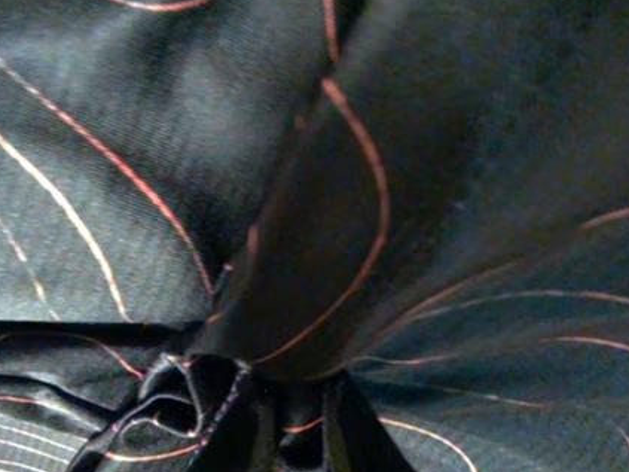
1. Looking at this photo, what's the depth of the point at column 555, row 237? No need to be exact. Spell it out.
Eight centimetres
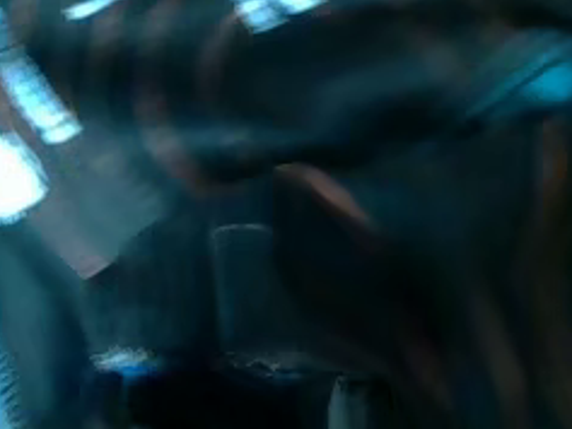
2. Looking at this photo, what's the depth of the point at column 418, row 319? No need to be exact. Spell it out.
Eleven centimetres
